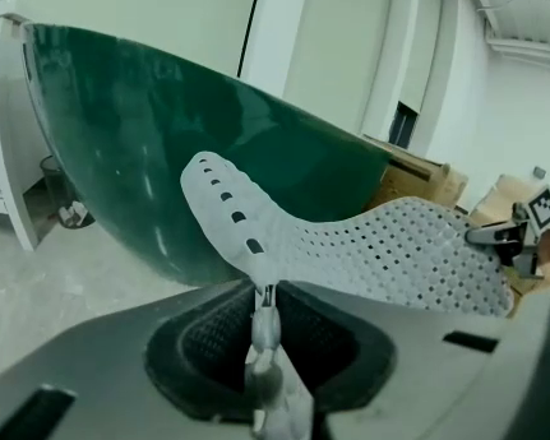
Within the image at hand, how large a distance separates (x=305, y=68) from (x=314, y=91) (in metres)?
0.159

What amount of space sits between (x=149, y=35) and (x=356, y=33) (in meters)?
1.293

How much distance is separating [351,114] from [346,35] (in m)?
0.562

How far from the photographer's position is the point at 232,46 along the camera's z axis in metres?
0.740

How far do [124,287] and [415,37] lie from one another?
2.510m

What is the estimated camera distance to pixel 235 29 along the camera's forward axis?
2.257ft

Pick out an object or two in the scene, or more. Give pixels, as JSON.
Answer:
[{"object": "mat", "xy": [361, 244]}]

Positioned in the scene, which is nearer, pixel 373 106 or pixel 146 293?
pixel 146 293

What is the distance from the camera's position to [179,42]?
2.076 ft

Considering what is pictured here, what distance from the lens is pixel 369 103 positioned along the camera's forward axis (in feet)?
4.010

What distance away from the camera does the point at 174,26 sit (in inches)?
22.47

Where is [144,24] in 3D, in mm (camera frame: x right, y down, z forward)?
(-628, -917, 509)

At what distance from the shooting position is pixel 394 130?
173.6 centimetres

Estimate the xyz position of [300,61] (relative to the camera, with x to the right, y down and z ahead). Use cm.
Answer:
(17.0, -92.5, 90.1)

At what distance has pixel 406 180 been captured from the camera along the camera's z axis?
736 mm

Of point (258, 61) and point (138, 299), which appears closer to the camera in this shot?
point (138, 299)

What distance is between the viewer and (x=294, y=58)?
34.45 inches

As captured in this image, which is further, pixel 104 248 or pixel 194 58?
pixel 194 58
